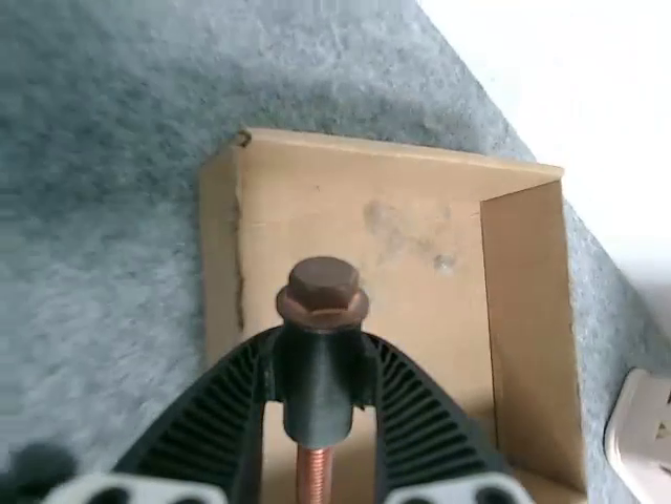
Prompt: Is the cardboard box at (529,336) more in the foreground than the spot at pixel (92,222)? True or false?
Response: False

Prompt: What's farther from the viewpoint: the spot at pixel (622,108) or the sleeve at (317,390)?
Response: The spot at pixel (622,108)

Prompt: How far into the scene is the sleeved bolt at (322,299), counting from the camera? [metres]
Response: 0.104 meters

Prompt: How far does the spot at pixel (511,341) lie from the point of view of this shot? [metres]
Response: 0.256 meters

Prompt: Of the spot at pixel (240,417) and the spot at pixel (236,267), which sits deeper in the scene?
Response: The spot at pixel (236,267)

Prompt: Not the pixel distance, the real one: how far is the cardboard box at (529,336) from the sleeve at (317,390)? [metres]
Response: 0.172 meters

Prompt: Would you say the spot at pixel (360,457) sits under 0.5 meters away from the camera? True or false?
Response: True

Prompt: Depth of the spot at pixel (67,193) from the viewer? [metres]
Response: 0.164 meters

